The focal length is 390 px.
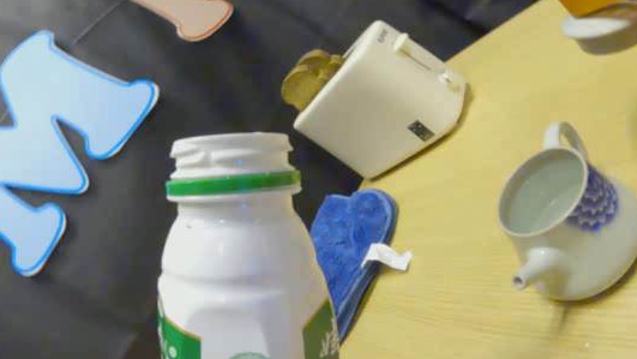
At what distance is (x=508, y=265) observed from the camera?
0.261m

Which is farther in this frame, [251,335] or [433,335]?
[433,335]

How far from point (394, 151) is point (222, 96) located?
11.94 inches

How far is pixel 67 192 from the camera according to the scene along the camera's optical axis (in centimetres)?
49.3

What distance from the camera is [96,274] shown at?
47.9 centimetres

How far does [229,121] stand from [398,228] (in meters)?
0.342

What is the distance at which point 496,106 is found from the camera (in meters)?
0.439

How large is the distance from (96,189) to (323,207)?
0.350m

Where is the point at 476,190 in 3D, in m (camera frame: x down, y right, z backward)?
(0.009, 0.162, -0.367)

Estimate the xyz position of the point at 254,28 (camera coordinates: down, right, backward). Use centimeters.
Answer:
(-33.9, -11.1, -69.3)

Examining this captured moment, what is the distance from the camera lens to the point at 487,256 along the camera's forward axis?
28.9cm

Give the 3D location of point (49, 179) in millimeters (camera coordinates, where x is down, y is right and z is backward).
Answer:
(-9, -410, -486)

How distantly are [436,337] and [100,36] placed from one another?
0.729 metres

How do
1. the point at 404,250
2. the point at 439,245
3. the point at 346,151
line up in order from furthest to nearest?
the point at 346,151, the point at 404,250, the point at 439,245

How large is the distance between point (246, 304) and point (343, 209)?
0.459 meters

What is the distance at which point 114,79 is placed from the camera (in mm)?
565

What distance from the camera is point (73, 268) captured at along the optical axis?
0.468 meters

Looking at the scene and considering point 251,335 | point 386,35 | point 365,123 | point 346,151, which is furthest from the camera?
point 346,151

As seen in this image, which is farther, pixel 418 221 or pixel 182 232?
pixel 418 221

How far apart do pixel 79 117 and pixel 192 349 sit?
59.3 centimetres

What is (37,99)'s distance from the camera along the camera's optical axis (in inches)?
20.02

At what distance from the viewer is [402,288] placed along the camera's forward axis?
0.361m

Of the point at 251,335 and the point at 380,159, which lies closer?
the point at 251,335
